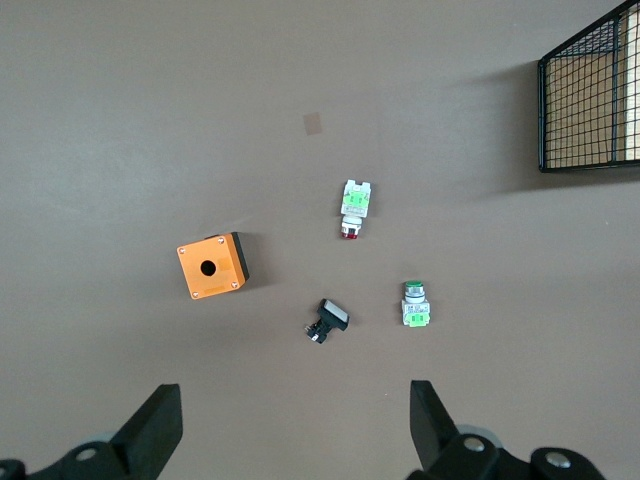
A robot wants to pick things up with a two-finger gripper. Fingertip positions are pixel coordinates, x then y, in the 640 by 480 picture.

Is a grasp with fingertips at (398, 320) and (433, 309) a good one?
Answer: Yes

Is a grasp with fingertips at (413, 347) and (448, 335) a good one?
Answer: No

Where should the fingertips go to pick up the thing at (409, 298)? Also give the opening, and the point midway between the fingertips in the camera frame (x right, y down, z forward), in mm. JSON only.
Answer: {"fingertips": [[395, 301], [433, 301]], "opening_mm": 57, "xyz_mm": [139, 87, 588]}

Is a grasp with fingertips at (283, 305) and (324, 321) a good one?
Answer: No

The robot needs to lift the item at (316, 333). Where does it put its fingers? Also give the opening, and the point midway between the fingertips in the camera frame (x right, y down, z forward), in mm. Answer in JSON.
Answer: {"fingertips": [[309, 300], [354, 331]], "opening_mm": 85, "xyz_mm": [13, 111, 596]}

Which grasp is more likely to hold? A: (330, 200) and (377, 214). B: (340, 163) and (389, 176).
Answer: A

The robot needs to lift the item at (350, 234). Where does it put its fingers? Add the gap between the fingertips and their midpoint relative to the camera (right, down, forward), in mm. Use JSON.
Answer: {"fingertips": [[335, 206], [372, 213]], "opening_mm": 56, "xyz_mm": [45, -51, 572]}

